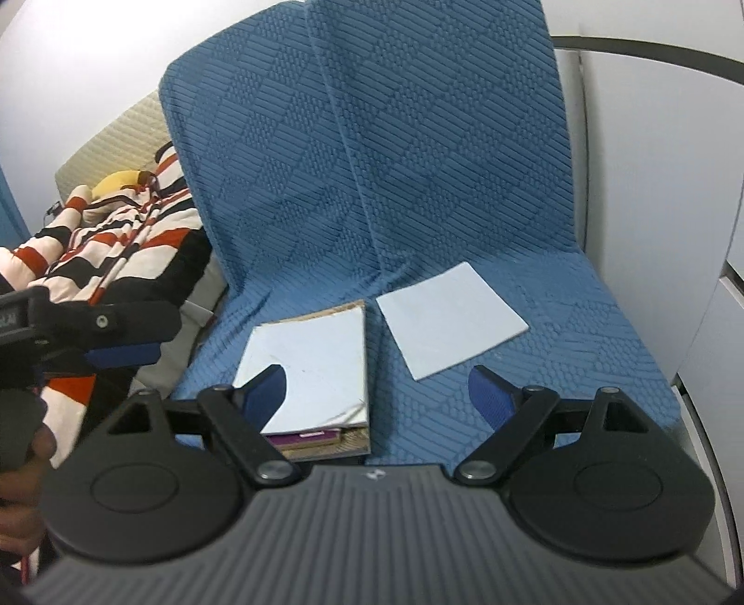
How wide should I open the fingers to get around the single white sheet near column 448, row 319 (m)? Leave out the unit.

0.177

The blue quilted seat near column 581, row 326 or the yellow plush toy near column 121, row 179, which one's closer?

blue quilted seat

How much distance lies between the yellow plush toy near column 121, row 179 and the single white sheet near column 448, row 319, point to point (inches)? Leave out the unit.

64.3

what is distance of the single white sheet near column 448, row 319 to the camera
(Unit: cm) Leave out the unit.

52.4

